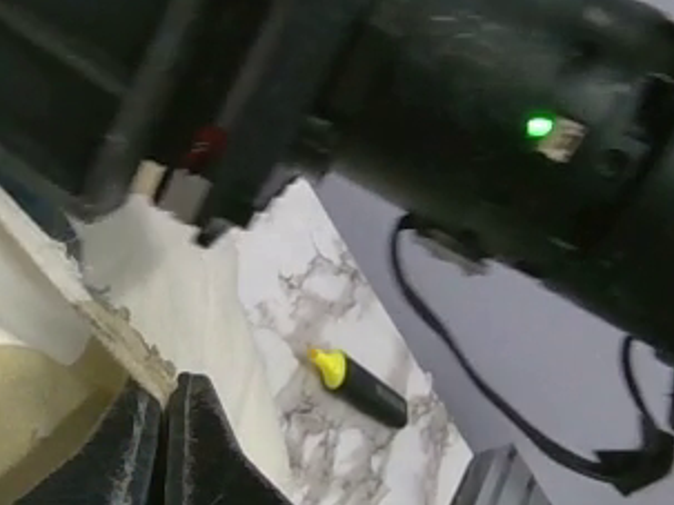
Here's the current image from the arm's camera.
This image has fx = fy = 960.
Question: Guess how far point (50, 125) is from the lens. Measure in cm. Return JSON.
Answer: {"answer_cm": 17.8}

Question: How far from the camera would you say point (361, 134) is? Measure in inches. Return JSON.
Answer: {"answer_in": 7.0}

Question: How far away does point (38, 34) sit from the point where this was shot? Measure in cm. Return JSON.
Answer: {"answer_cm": 17.4}

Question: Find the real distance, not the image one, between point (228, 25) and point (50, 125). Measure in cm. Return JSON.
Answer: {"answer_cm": 4.1}

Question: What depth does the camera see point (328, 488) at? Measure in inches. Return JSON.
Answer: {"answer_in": 22.3}

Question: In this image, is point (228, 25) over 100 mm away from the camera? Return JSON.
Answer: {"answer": true}

